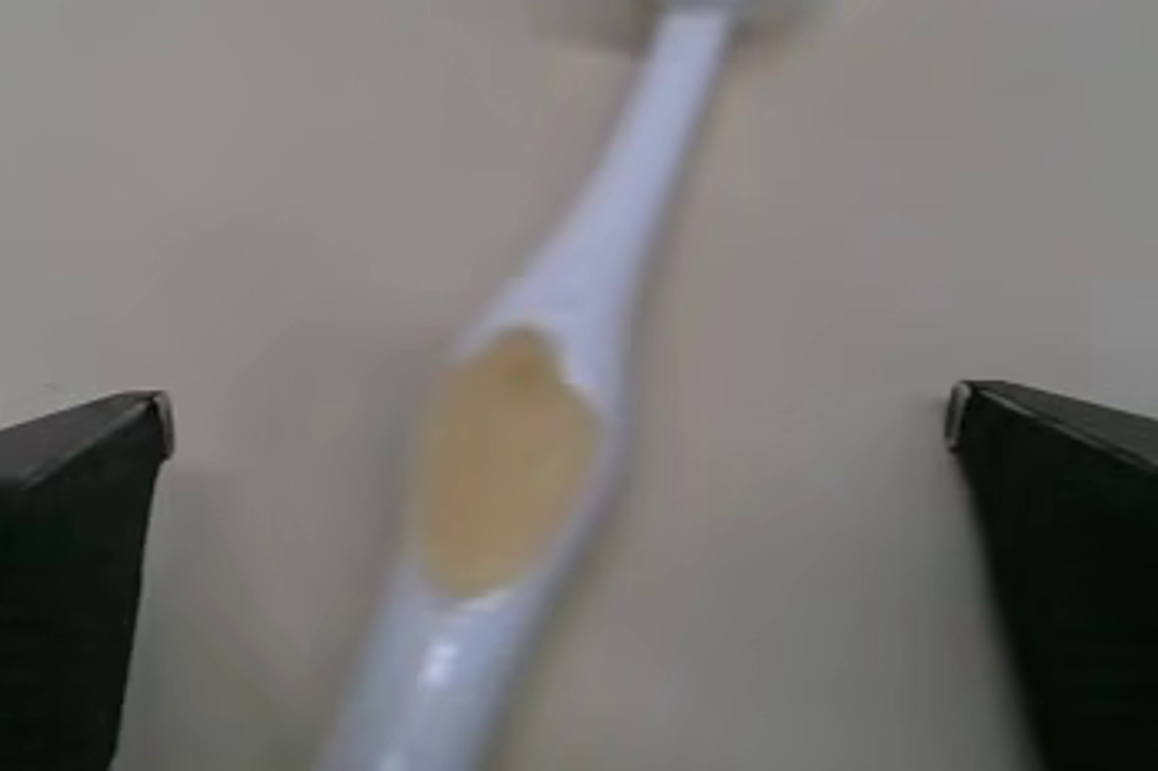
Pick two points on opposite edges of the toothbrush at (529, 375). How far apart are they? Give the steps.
True size ≈ 1.4 cm
Edge pixels: (454, 348), (626, 411)
Size in the image = √((626 - 454)² + (411 - 348)²) = 183 px
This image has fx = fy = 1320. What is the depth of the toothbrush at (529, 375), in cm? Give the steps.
Distance from the camera = focal length · true size / size in the image = 1320 · 1.4 / 183 = 10.1 cm
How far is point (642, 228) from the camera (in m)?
0.11
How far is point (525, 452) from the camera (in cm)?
9.6
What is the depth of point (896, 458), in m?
0.10
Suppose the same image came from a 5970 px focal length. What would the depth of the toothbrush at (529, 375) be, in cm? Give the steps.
Distance from the camera = focal length · true size / size in the image = 5970 · 1.4 / 183 = 45.7 cm
